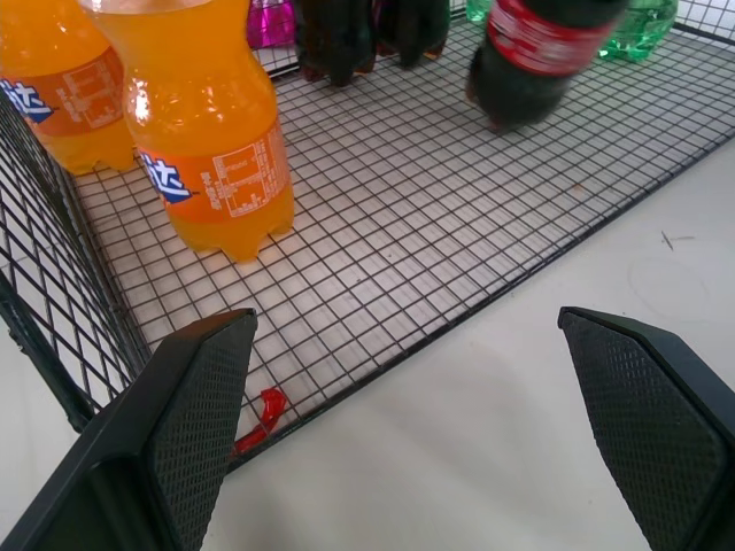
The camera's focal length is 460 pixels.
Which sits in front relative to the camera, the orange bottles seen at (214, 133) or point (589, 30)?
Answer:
the orange bottles seen at (214, 133)
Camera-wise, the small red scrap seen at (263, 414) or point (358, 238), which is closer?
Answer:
the small red scrap seen at (263, 414)
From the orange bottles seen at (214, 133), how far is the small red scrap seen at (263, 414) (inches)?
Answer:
4.4 inches
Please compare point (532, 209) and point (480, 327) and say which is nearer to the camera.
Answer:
point (480, 327)
